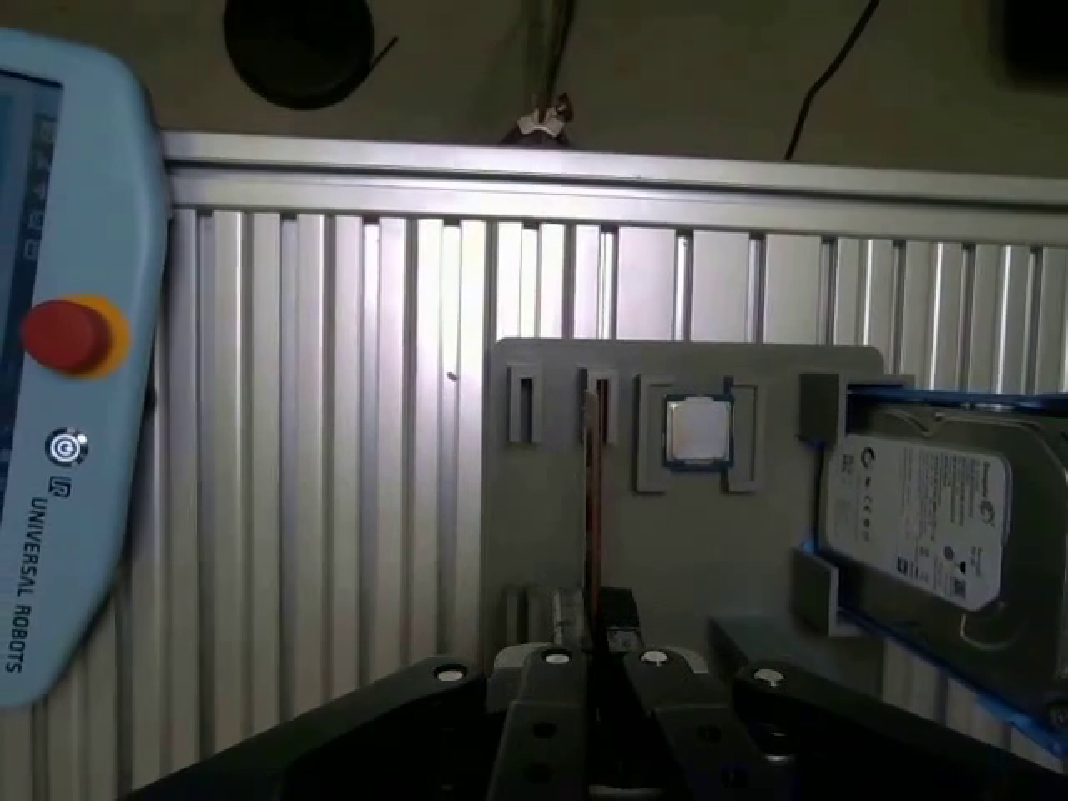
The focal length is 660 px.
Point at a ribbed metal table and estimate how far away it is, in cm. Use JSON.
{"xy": [332, 418], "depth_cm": 32.8}
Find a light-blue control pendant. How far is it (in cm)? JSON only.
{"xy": [69, 366], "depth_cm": 26.8}
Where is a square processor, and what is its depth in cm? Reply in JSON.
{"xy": [698, 431], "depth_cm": 32.6}
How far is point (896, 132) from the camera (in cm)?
121.4
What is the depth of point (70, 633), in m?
0.293
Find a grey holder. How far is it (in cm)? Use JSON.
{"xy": [551, 534], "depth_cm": 33.4}
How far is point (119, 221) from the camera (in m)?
0.283
